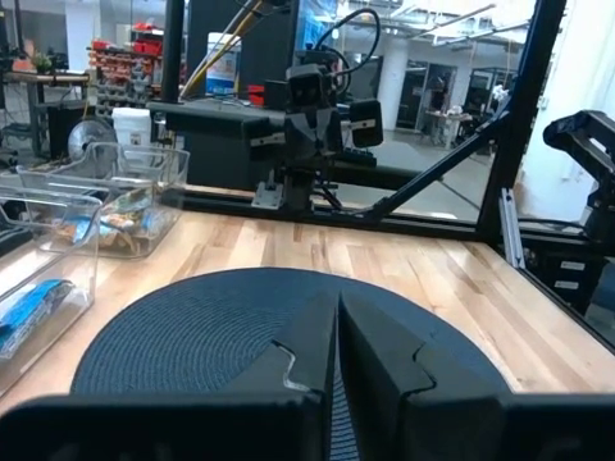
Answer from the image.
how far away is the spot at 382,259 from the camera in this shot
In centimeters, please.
51.1
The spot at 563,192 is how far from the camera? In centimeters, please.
213.8
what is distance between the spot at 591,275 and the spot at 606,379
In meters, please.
0.539
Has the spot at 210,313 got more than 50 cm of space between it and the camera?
No
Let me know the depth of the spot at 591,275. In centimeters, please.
79.5
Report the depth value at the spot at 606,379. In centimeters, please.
34.5
